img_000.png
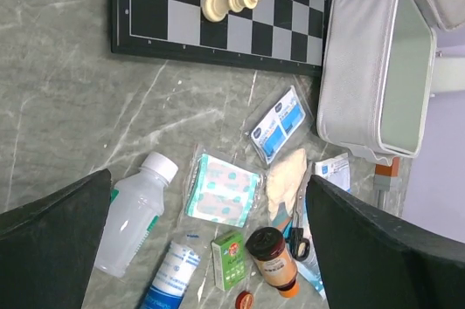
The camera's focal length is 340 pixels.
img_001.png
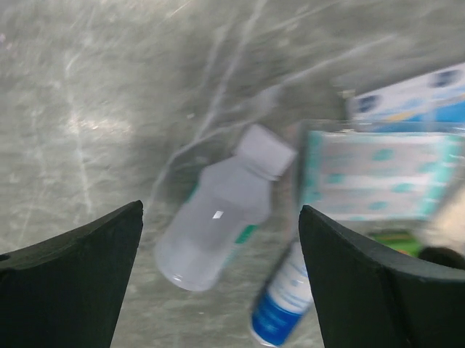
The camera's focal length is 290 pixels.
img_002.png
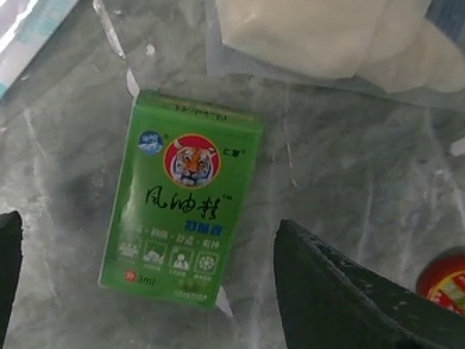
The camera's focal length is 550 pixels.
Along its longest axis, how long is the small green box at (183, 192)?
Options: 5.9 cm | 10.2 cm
5.9 cm
